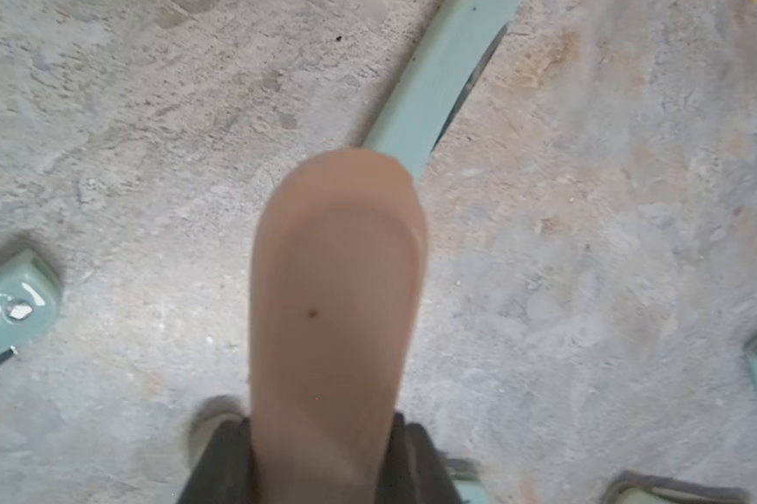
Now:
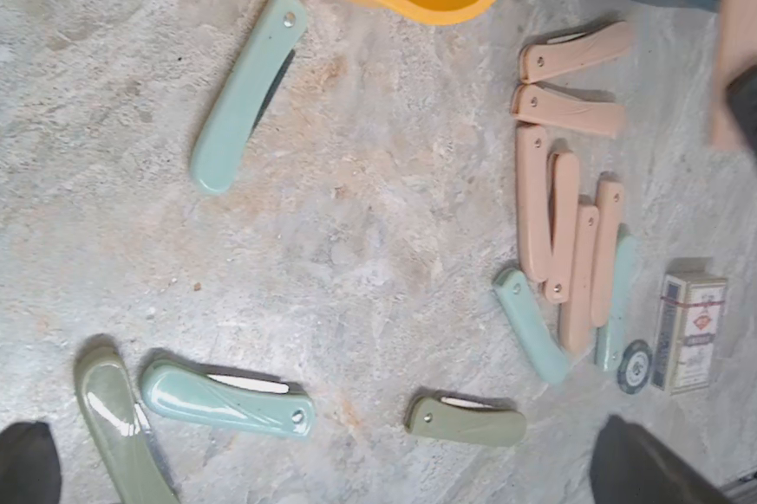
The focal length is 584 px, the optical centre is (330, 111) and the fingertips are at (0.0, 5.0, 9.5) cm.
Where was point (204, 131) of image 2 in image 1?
[369, 141]
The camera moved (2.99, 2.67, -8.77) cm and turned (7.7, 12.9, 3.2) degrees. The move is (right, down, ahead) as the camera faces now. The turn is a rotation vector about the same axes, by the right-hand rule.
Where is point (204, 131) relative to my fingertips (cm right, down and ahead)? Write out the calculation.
Same point in image 1: (369, 141)
Lens distortion: small
Without the rotation = (369, 141) rotated by (-7.7, -12.9, -3.2) degrees = (240, 223)
Parallax in y = 223 - 131 = 92 px
Pixels from centre = 223 - 111 = 112 px
Depth = (focal length * move down - pixels from centre * move ahead) / parallax = (584 * 2.67 - 112 * (-8.77)) / 92 = (1559.28 - (-982.24)) / 92 = 2541.52 / 92 = 27.6 cm
Right of the camera = (x - centre x) * depth / focal length = (204 - 330) * 27.6 / 584 = -6.0 cm
Down from the camera = (y - centre y) * depth / focal length = (131 - 111) * 27.6 / 584 = 0.9 cm
From the fingertips = (right, down, depth) - fingertips = (-6.0, 0.9, 27.6) - (0.0, 5.0, 9.5) = (-6.0, -4.1, 18.1) cm
Between the fingers? no
